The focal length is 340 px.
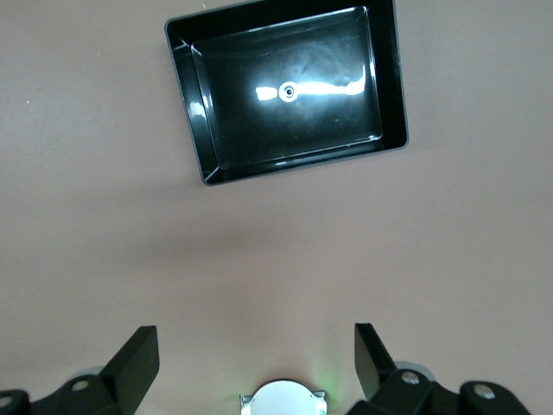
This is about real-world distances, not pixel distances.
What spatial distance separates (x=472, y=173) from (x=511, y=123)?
105 millimetres

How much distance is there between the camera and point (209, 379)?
2.357 feet

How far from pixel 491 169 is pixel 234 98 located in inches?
18.80

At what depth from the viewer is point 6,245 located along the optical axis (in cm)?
64.9

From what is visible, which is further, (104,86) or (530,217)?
(530,217)

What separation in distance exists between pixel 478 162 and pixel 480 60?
172 mm

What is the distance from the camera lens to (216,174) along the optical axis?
0.590 meters

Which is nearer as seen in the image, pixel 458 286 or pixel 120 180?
pixel 120 180

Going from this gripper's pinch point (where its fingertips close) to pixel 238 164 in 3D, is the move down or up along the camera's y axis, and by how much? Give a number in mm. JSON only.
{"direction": "up", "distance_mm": 140}

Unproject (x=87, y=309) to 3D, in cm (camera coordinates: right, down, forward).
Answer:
(-39.2, 20.8, 68.1)

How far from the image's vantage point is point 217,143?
0.597m

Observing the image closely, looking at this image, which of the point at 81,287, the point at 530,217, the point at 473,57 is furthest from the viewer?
the point at 81,287

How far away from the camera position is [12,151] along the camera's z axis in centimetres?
60.3

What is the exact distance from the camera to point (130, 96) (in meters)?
0.578

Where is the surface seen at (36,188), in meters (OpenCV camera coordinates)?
(-0.453, -0.039, 0.619)

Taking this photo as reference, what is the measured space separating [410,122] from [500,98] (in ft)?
0.514

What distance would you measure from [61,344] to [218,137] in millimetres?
554

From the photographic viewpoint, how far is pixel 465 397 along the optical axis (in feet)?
0.311

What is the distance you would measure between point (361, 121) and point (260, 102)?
18.0 centimetres

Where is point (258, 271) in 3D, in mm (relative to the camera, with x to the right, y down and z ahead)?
(-39, 123, 656)

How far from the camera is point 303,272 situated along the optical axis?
25.80 inches

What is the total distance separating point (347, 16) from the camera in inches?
21.50

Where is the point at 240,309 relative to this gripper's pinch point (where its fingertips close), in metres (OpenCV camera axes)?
(-0.066, 0.143, 0.512)

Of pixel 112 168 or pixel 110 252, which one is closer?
pixel 112 168

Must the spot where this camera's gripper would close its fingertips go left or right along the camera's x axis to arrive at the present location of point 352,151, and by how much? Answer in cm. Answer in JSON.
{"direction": "right", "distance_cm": 14.1}

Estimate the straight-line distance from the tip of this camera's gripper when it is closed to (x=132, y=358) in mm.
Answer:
59

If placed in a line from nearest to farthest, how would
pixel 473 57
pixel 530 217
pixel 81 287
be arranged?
pixel 473 57 → pixel 530 217 → pixel 81 287
